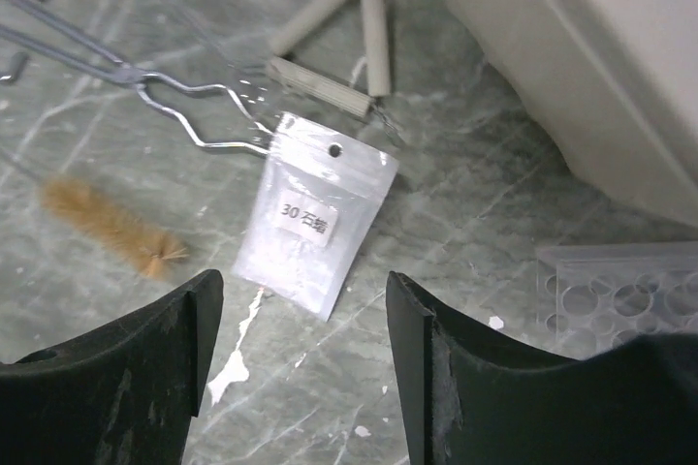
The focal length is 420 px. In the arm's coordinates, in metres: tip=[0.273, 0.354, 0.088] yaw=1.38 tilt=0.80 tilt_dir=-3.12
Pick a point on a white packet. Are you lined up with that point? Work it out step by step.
White packet: at (328, 176)
Spot straight below the gripper: (335, 257)
Error right in the image: about -0.002 m
Error up in the image: about 0.039 m
Image right, in the arm's axes = (cos(yaw), sin(yaw)) = (cos(1.38), sin(1.38)) = (0.190, 0.982)
Image up, in the arm's axes = (-sin(yaw), cos(yaw)) = (-0.982, 0.190)
Move = error right * image right + error up * image up = -0.002 * (0.190, 0.982) + 0.039 * (-0.982, 0.190) = (-0.039, 0.005) m
Goal = tip + move = (0.273, 0.354) + (-0.039, 0.005) = (0.234, 0.359) m
Distance to move = sqrt((-0.039)^2 + 0.005^2) = 0.039 m
Lined up (within 0.02 m)? 0.039 >= 0.02, so no
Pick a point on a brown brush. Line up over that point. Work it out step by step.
Brown brush: at (133, 237)
Spot straight below the gripper: (335, 257)
Error right in the image: about -0.109 m
Error up in the image: about 0.007 m
Image right, in the arm's axes = (cos(yaw), sin(yaw)) = (cos(1.38), sin(1.38)) = (0.190, 0.982)
Image up, in the arm's axes = (-sin(yaw), cos(yaw)) = (-0.982, 0.190)
Move = error right * image right + error up * image up = -0.109 * (0.190, 0.982) + 0.007 * (-0.982, 0.190) = (-0.028, -0.106) m
Goal = tip + move = (0.273, 0.354) + (-0.028, -0.106) = (0.245, 0.248) m
Distance to move = sqrt((-0.028)^2 + (-0.106)^2) = 0.110 m
Lined up already (within 0.02 m)? 0.110 >= 0.02, so no
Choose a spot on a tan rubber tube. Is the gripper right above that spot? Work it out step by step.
Tan rubber tube: at (279, 46)
Spot straight below the gripper: (335, 257)
Error right in the image: about -0.030 m
Error up in the image: about 0.106 m
Image right, in the arm's axes = (cos(yaw), sin(yaw)) = (cos(1.38), sin(1.38)) = (0.190, 0.982)
Image up, in the arm's axes = (-sin(yaw), cos(yaw)) = (-0.982, 0.190)
Move = error right * image right + error up * image up = -0.030 * (0.190, 0.982) + 0.106 * (-0.982, 0.190) = (-0.110, -0.009) m
Goal = tip + move = (0.273, 0.354) + (-0.110, -0.009) = (0.163, 0.345) m
Distance to move = sqrt((-0.110)^2 + (-0.009)^2) = 0.110 m
Lined up (within 0.02 m)? 0.110 >= 0.02, so no
